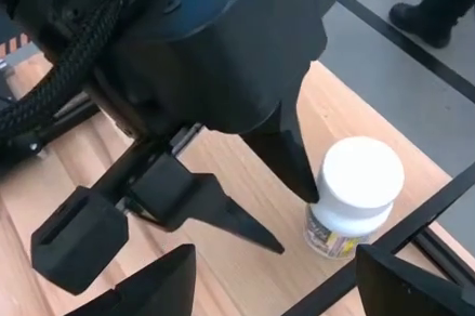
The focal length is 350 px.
the white bottle @ x=360, y=180 along-axis distance ahead of gripper (cm):
8
the white bottle @ x=360, y=180 left-right relation to gripper:
right
